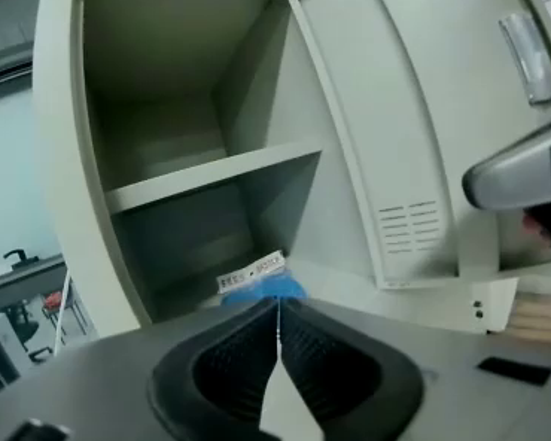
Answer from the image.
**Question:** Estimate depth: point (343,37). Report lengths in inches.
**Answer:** approx. 7.9 in

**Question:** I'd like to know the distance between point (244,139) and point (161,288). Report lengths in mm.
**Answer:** approx. 414 mm

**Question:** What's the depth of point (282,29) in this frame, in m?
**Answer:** approx. 0.257 m

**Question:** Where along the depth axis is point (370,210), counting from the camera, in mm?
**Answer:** approx. 266 mm

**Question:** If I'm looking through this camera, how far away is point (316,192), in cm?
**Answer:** approx. 34.4 cm

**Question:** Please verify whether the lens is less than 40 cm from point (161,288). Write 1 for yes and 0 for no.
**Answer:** 0

